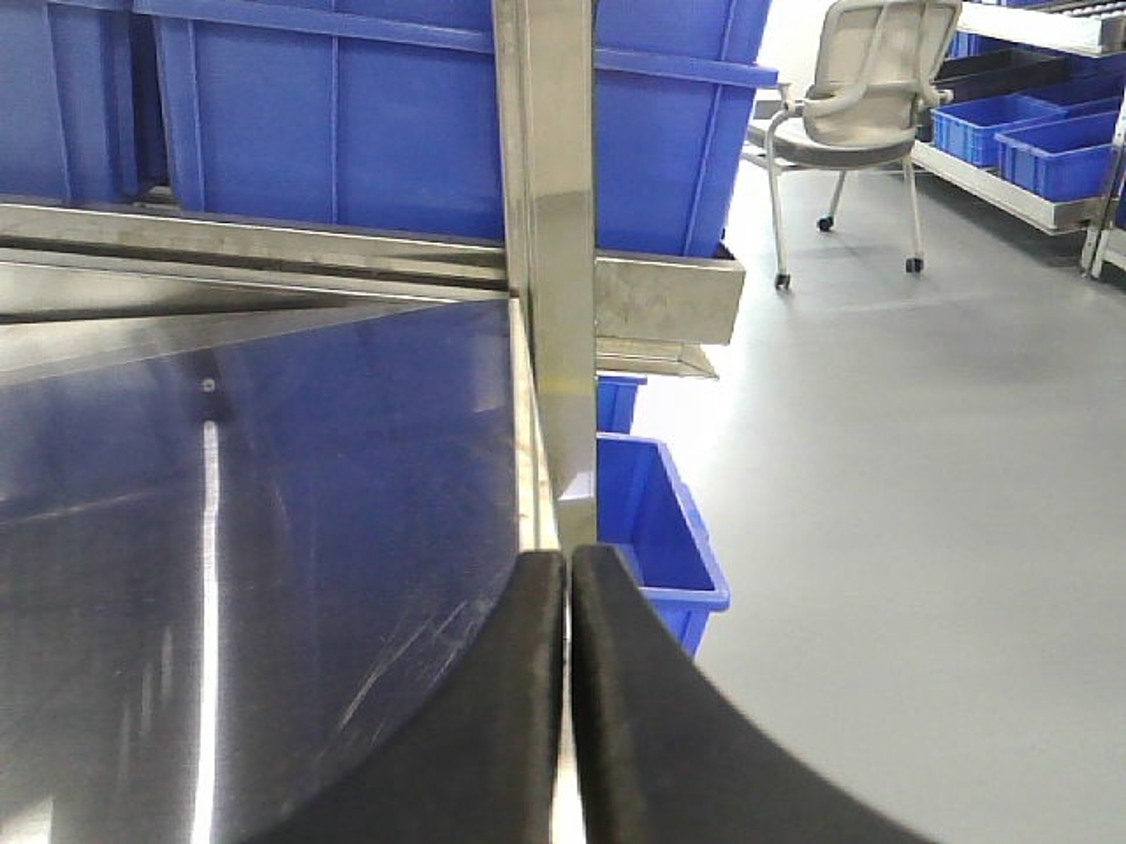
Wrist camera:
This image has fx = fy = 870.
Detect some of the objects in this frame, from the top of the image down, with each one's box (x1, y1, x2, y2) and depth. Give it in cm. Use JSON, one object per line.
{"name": "beige office chair", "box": [744, 0, 962, 290], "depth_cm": 253.3}
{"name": "blue plastic bin", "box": [135, 0, 776, 257], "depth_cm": 66.9}
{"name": "blue plastic bin", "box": [0, 0, 139, 202], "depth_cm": 66.1}
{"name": "metal shelf rack", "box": [0, 0, 744, 547], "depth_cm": 65.3}
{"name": "blue plastic bin", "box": [932, 95, 1066, 167], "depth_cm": 312.4}
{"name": "blue plastic bin", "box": [998, 113, 1117, 202], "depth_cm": 271.8}
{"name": "blue plastic bin", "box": [598, 434, 730, 656], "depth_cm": 126.7}

